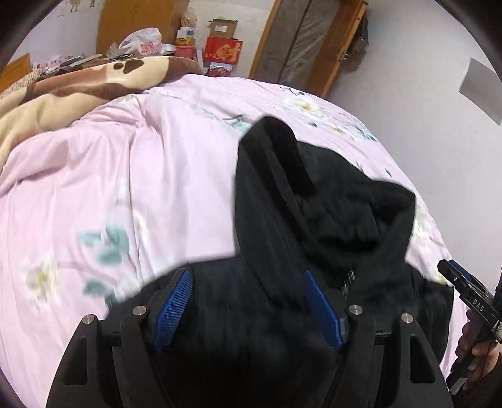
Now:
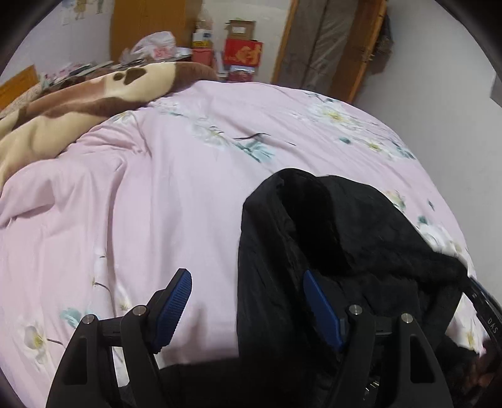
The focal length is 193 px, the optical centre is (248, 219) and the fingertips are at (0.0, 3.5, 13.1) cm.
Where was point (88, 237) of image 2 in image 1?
[105, 183]
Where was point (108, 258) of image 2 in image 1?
[128, 193]
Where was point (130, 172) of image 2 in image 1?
[140, 137]
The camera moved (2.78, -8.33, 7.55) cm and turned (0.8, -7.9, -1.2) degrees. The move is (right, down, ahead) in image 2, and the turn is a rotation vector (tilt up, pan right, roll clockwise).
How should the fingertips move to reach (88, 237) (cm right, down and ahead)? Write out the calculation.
Match in image 1: (105, 183)
Lens distortion: too large to triangulate
Depth ≈ 19.1 cm
Right of the camera ≈ -21.5 cm
Down from the camera ≈ 2.5 cm
From the fingertips = (right, down, depth) - fingertips = (-21.5, 2.5, 19.1) - (0.0, 3.5, 13.1) = (-21.5, -1.0, 6.0) cm
Is that point where the fingertips would close? no
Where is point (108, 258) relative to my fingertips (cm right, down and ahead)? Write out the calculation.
Match in image 1: (128, 193)
Lens distortion: too large to triangulate
Depth ≈ 17.5 cm
Right of the camera ≈ -16.1 cm
Down from the camera ≈ 4.5 cm
From the fingertips = (right, down, depth) - fingertips = (-16.1, 4.5, 17.5) - (0.0, 3.5, 13.1) = (-16.1, 1.0, 4.4) cm
Is that point where the fingertips would close? no
